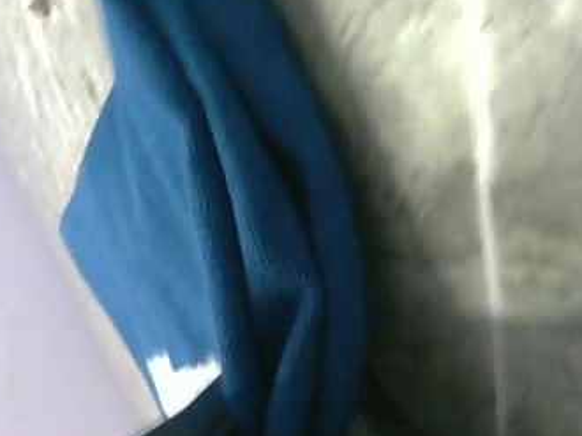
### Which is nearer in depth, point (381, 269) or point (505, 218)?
point (505, 218)

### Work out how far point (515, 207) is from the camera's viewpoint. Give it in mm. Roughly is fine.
85

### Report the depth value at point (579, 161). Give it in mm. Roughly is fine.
73

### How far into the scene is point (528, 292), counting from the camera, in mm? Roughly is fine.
89

